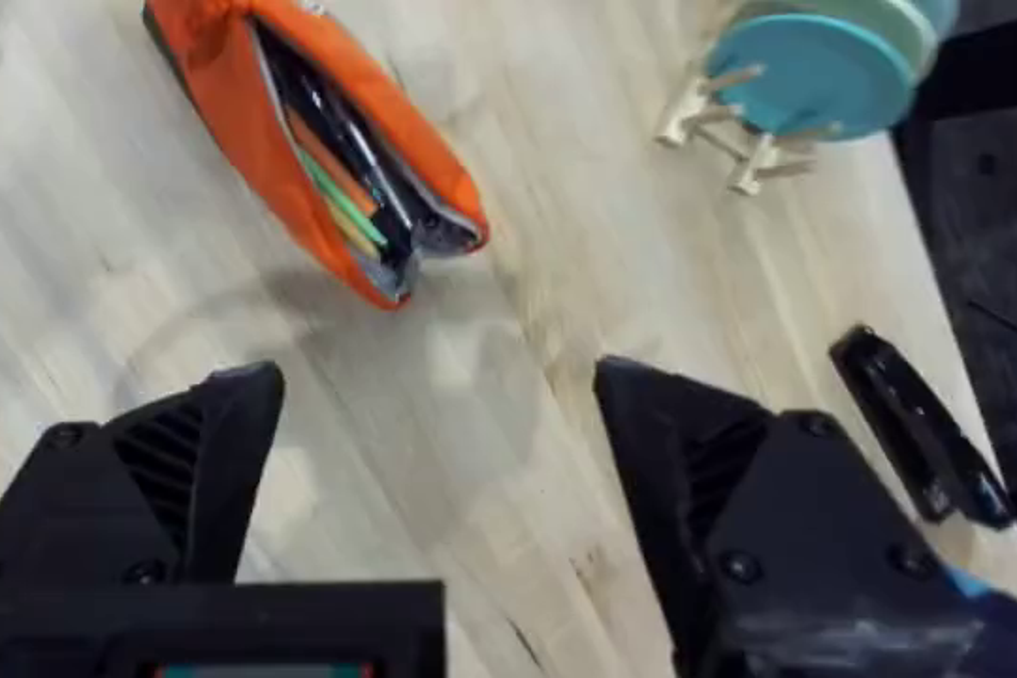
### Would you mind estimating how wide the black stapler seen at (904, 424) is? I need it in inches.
2.3 inches.

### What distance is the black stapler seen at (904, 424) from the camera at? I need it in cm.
52.7 centimetres.

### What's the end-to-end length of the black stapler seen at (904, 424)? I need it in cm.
17.1 centimetres.

